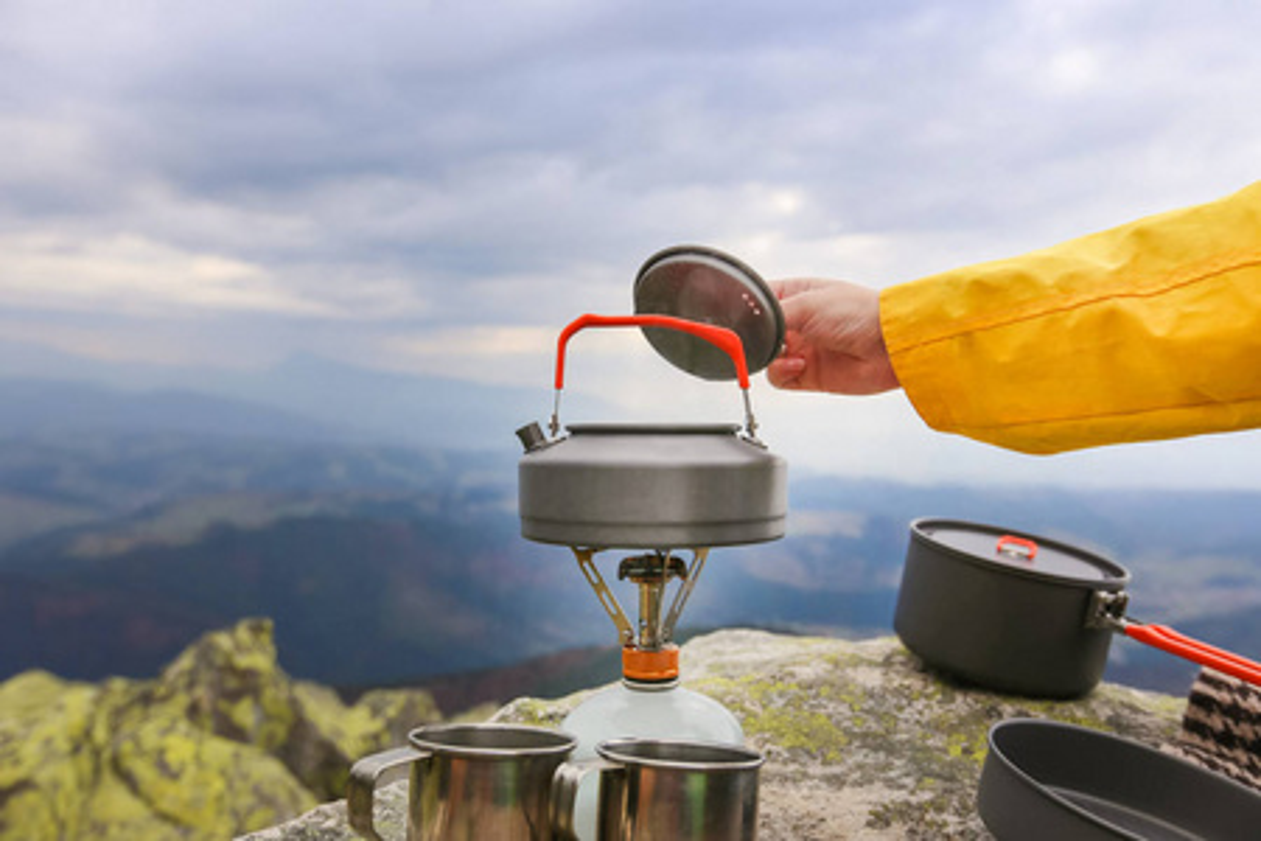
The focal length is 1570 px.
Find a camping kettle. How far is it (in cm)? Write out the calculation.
Position in the image: (665, 455)
Opposite edges: (606, 548), (746, 267)
Span in the image = √((746 - 606)² + (548 - 267)²) = 314 px
Physical span ≈ 16.1 cm
Depth = focal length × physical span / span in the image = 1570 × 16.1 / 314 = 80.5 cm
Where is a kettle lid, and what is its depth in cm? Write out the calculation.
Position in the image: (713, 306)
Opposite edges: (640, 270), (777, 349)
Span in the image = √((777 - 640)² + (349 - 270)²) = 158 px
Physical span ≈ 9.0 cm
Depth = focal length × physical span / span in the image = 1570 × 9.0 / 158 = 89.4 cm
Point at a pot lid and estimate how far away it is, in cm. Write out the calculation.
Position in the image: (1018, 550)
Opposite edges: (912, 525), (1127, 576)
Span in the image = √((1127 - 912)² + (576 - 525)²) = 221 px
Physical span ≈ 17.8 cm
Depth = focal length × physical span / span in the image = 1570 × 17.8 / 221 = 126.5 cm
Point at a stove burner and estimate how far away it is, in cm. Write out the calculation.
Position in the image: (651, 598)
Opposite edges: (643, 556), (654, 679)
Span in the image = √((654 - 643)² + (679 - 556)²) = 123 px
Physical span ≈ 6.7 cm
Depth = focal length × physical span / span in the image = 1570 × 6.7 / 123 = 85.5 cm
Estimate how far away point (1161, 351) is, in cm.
89.7
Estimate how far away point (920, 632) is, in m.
1.22
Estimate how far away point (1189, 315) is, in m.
0.89
